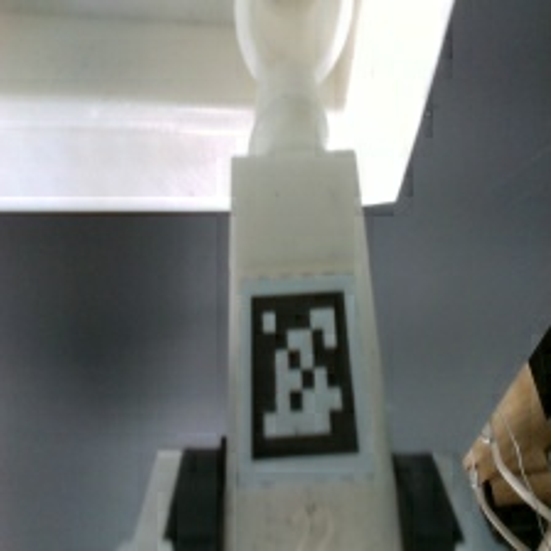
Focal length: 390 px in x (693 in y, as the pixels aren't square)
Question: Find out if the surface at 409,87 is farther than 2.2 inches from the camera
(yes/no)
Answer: yes

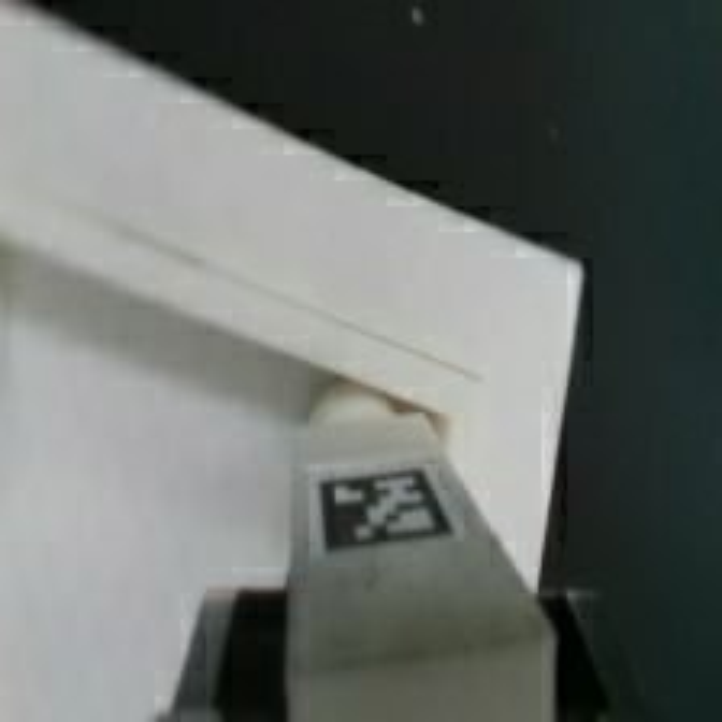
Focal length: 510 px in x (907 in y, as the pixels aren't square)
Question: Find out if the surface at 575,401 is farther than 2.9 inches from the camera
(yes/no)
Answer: yes

